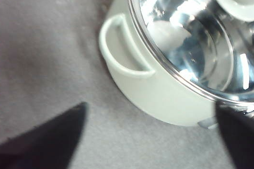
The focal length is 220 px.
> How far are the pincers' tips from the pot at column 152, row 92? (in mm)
112mm.
